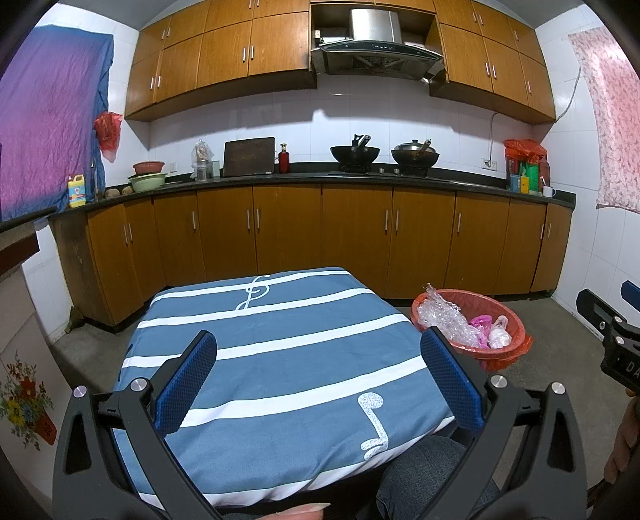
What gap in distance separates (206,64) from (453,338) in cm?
199.4

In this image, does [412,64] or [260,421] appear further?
[412,64]

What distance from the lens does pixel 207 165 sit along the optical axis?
5.251ft

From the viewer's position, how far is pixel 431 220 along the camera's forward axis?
124.1 cm

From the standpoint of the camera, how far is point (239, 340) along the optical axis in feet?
1.325

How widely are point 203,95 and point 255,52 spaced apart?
1.719ft

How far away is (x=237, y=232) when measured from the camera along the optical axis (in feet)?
4.444

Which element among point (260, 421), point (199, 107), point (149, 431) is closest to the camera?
point (149, 431)

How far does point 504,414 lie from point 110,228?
61.04 inches

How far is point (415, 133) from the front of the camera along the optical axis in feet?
5.154

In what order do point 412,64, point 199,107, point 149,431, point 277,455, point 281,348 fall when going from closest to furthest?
point 149,431 < point 277,455 < point 281,348 < point 412,64 < point 199,107

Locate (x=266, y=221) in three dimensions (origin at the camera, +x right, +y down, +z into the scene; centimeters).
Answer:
(-29.2, -20.9, 132.1)

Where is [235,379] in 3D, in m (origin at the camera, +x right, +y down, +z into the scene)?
(-0.123, 0.174, 0.314)

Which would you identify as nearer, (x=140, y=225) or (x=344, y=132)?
(x=140, y=225)

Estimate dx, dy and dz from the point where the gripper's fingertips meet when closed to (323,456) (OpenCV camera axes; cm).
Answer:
(0.4, 17.8, 7.3)

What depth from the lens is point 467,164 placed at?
1587mm

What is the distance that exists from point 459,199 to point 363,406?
1272mm

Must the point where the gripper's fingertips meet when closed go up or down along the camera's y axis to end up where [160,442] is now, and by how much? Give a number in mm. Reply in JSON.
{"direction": "down", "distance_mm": 16}

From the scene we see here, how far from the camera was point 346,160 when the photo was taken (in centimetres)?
138.8

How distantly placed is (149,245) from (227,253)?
0.568m

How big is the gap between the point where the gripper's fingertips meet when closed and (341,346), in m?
0.289

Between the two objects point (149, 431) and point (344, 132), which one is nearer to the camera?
point (149, 431)

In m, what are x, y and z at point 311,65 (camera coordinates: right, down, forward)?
(-0.051, -1.229, 1.205)

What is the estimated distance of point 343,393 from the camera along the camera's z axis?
0.296 m

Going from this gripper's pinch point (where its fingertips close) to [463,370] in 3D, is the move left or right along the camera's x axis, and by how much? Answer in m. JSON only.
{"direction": "right", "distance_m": 0.054}

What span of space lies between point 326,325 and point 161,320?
355 millimetres

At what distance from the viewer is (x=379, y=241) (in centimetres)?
130.8
